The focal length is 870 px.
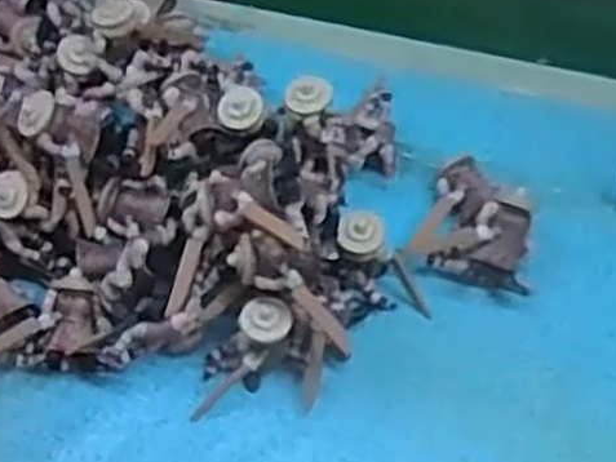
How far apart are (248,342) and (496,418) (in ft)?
0.490

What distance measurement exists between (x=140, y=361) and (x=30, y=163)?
0.135 meters

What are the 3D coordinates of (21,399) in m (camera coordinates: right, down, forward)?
(-0.168, 0.098, 0.482)

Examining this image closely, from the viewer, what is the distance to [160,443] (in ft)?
1.584

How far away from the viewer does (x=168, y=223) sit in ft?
1.656

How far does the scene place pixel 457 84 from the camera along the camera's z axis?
64.5 cm

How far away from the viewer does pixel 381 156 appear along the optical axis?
1.903 feet

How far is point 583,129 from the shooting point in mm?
627

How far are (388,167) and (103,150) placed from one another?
18.1 cm

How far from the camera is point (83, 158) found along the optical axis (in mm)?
493

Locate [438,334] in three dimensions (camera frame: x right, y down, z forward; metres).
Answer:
(0.074, 0.064, 0.537)

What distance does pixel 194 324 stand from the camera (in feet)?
1.569

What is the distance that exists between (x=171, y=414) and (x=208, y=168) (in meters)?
0.151

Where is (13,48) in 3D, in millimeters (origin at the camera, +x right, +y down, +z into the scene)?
(-208, -127, 599)

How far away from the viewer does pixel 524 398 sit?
52.0 centimetres

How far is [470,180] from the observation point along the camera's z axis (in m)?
0.572
